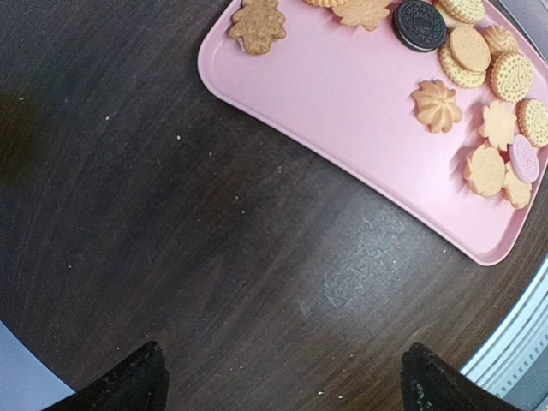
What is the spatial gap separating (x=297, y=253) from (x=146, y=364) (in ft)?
0.471

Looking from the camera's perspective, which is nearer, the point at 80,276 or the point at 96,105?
the point at 96,105

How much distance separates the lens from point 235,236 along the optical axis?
0.205 metres

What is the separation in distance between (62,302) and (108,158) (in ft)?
0.478

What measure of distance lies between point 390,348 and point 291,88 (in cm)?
23.1

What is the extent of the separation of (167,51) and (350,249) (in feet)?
0.671

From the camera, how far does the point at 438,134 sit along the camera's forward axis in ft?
0.649

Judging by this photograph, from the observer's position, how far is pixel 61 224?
197 mm

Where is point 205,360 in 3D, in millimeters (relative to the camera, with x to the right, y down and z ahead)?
(-65, 126, 221)

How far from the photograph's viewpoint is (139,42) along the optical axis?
0.178 meters

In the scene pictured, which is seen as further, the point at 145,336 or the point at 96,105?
the point at 145,336

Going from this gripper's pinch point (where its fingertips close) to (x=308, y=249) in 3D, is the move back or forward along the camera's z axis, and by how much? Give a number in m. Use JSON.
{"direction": "forward", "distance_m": 0.116}

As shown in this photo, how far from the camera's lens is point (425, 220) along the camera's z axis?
19.6cm

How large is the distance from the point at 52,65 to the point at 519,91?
0.413 meters

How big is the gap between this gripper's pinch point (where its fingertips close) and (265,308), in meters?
0.125

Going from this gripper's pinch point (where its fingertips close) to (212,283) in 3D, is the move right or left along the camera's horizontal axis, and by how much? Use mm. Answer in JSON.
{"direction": "left", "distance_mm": 53}

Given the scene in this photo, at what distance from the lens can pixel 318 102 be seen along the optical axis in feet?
0.623

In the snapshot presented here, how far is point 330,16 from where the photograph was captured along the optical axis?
0.179m

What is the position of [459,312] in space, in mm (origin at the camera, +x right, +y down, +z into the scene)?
(169, 92, 227)

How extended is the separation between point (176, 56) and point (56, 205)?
159 mm

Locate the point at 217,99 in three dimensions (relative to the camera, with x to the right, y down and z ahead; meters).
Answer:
(-0.046, -0.081, 0.190)

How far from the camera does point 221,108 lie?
7.50 inches

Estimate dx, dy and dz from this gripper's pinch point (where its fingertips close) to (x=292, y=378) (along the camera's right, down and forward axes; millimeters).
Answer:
(9, 93, 135)

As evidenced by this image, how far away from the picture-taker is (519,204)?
19.0 cm

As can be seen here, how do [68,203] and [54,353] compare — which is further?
[54,353]
